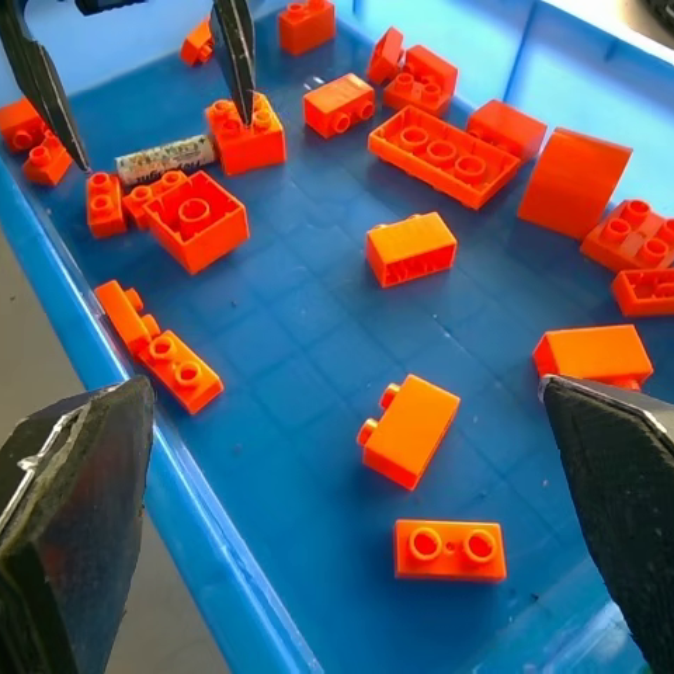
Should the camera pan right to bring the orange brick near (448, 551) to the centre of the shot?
yes
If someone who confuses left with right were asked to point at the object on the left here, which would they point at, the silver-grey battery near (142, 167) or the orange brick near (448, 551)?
the orange brick
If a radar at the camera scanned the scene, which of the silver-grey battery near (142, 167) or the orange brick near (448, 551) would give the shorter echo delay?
the orange brick
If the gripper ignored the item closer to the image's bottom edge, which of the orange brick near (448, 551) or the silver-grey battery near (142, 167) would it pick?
the silver-grey battery
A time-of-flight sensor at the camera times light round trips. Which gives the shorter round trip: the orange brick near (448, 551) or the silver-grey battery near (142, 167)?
the orange brick
